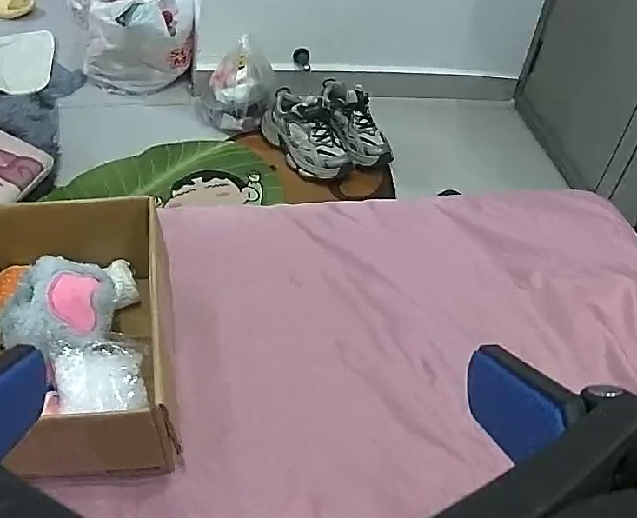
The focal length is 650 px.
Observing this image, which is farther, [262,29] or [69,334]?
[262,29]

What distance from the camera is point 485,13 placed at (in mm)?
1550

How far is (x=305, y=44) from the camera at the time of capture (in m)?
1.521

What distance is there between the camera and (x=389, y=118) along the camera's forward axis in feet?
5.246

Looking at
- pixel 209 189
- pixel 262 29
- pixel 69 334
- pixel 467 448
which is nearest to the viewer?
pixel 69 334

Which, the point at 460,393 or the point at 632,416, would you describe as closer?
the point at 632,416

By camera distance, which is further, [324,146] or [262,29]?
[262,29]

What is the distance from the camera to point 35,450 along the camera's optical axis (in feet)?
1.212

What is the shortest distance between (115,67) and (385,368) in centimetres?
118.0

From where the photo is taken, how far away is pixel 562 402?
0.103 metres

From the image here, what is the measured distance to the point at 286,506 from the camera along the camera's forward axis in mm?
432

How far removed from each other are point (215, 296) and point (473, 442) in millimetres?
249

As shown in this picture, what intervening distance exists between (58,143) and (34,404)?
1.343 metres

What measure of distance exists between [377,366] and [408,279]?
10.4cm

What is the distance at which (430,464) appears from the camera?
468 millimetres

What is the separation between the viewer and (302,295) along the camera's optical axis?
22.48 inches

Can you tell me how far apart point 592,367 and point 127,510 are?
1.334ft

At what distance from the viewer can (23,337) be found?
0.410 meters

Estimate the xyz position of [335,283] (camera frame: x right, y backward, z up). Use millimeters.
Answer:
(16, -585, -22)

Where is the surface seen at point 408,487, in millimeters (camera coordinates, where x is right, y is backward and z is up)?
(68, -452, -168)

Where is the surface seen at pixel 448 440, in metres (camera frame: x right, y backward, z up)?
(0.103, -0.486, -0.142)

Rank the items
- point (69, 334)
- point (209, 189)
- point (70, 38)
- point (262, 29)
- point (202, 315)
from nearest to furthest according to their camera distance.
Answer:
point (69, 334) → point (202, 315) → point (209, 189) → point (262, 29) → point (70, 38)

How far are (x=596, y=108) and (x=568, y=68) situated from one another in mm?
150
